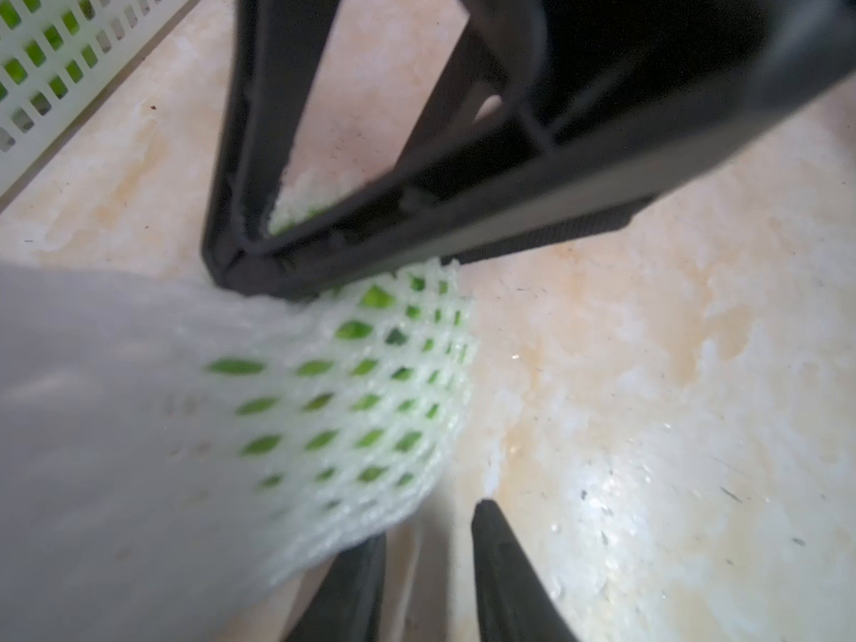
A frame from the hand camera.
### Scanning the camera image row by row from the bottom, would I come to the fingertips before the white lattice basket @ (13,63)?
Yes.

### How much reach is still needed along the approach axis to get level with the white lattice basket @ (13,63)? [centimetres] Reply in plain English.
The axial distance from the jaws to the white lattice basket @ (13,63) is 10.0 cm.

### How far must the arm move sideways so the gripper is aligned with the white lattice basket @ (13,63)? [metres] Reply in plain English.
Seen from the wrist camera, the white lattice basket @ (13,63) is offset from the fingertips by 0.157 m to the left.

